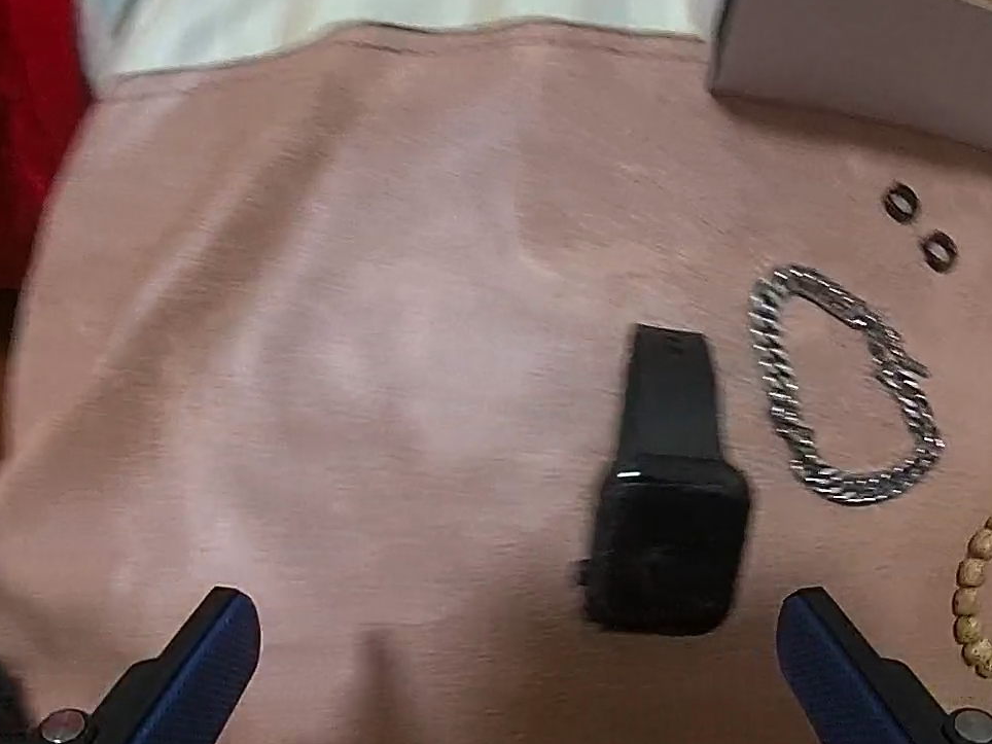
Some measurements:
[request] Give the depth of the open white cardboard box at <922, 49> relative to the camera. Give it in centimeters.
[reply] About 14.0 cm.
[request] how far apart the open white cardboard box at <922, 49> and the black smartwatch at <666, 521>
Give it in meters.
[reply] About 0.164 m.
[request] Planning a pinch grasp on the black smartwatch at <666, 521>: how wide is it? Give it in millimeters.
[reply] About 30 mm.
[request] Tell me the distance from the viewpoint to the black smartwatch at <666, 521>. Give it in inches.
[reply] About 4.7 in.
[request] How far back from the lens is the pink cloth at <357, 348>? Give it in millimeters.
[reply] About 179 mm.
